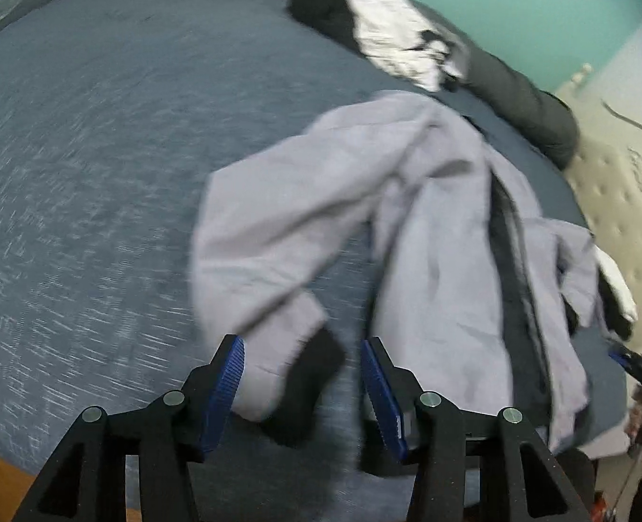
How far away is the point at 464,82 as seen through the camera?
79.1cm

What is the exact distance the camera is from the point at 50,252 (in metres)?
0.15

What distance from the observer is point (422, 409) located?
0.07 m

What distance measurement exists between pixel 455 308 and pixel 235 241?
0.706 feet

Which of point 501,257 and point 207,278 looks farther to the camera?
point 501,257

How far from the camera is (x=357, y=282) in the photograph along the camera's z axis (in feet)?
0.85

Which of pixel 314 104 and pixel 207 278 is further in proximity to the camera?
pixel 314 104

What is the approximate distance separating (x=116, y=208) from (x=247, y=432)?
194 mm

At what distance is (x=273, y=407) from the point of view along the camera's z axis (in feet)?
0.57

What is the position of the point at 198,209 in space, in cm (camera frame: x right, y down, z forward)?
(-10.0, -4.3, 22.1)

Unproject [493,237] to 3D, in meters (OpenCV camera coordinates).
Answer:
(0.259, -0.036, 0.383)

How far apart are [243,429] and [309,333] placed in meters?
0.08

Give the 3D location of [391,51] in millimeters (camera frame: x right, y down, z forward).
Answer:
(179, -499, 554)

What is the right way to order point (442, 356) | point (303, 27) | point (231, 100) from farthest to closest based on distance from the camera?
point (303, 27) > point (231, 100) > point (442, 356)

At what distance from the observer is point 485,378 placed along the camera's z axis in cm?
23.3

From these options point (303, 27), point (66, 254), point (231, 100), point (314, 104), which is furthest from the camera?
point (303, 27)

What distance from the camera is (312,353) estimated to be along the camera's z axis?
0.20 m

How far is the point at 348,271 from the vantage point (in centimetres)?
26.3

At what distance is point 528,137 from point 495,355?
3.623 feet

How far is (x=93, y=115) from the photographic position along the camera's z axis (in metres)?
0.21

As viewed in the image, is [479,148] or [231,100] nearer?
[231,100]

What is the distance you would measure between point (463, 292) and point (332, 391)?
17.8cm

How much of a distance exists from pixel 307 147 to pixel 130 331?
0.21 metres
